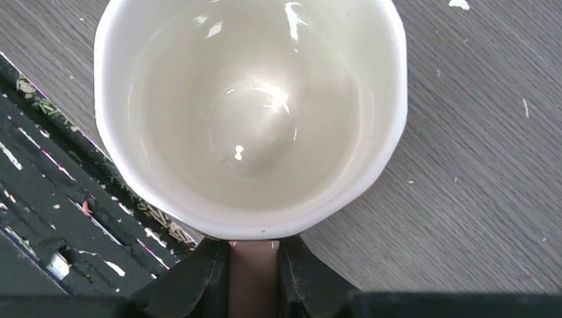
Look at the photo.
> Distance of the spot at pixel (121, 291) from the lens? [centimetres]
21.9 cm
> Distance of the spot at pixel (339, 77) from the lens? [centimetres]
11.8 cm
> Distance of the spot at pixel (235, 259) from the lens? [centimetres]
11.1 cm
